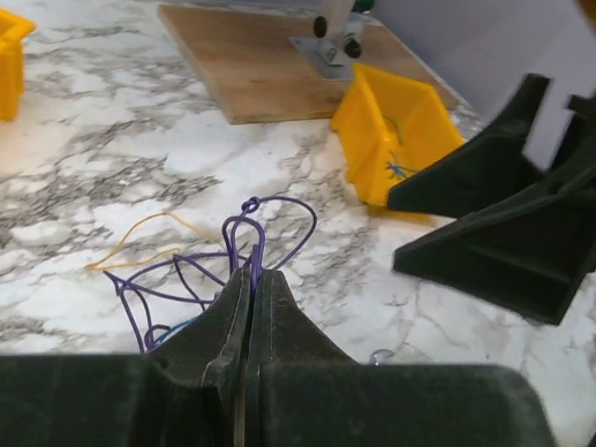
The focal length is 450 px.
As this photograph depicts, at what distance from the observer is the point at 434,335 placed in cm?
41.9

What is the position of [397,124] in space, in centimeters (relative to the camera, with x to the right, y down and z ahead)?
(13.3, -13.2, 61.3)

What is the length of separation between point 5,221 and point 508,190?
0.35m

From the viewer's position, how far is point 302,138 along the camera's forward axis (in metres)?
0.53

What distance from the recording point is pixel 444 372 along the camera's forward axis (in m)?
0.03

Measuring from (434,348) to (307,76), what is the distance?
0.39m

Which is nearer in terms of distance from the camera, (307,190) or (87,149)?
(87,149)

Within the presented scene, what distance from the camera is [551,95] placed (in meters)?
0.74

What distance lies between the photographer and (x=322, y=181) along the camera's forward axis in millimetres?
497

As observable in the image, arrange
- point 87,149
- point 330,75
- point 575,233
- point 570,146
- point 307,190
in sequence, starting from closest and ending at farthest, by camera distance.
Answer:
point 575,233 → point 570,146 → point 87,149 → point 307,190 → point 330,75

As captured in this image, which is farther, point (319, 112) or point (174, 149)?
point (319, 112)

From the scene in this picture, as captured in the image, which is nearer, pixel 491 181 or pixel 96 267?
pixel 491 181

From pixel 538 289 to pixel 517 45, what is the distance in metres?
0.67

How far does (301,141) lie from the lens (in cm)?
53.0

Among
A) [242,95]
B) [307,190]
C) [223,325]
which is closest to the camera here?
[223,325]

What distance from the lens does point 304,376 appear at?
0.03m

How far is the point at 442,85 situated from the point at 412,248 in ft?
2.08

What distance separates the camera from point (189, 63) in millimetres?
539

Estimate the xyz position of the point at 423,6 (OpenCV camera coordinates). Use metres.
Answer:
(0.234, -0.406, 0.849)

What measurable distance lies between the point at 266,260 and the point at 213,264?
0.05 metres

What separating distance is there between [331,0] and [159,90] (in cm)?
25.6

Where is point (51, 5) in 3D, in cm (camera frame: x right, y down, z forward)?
(-28.6, -25.3, 50.8)

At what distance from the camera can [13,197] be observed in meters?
0.33
